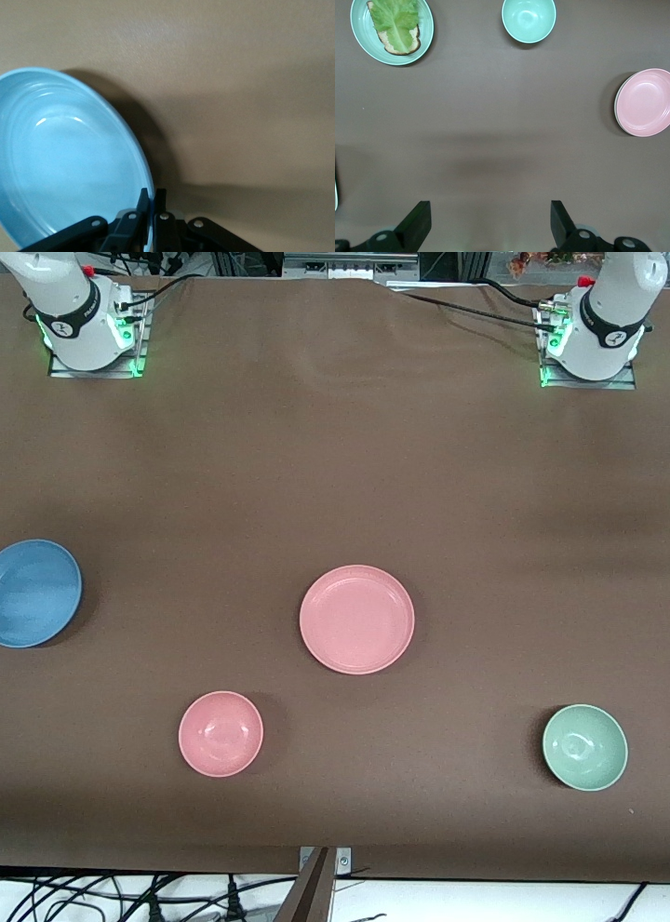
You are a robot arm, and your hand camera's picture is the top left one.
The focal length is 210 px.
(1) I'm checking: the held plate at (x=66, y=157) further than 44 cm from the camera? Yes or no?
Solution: no
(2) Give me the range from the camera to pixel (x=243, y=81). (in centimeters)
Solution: approximately 12.7 cm
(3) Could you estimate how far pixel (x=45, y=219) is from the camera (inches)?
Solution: approximately 9.1 in
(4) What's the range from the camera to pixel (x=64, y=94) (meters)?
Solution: approximately 0.172 m
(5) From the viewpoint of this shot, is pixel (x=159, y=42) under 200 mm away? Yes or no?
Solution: yes
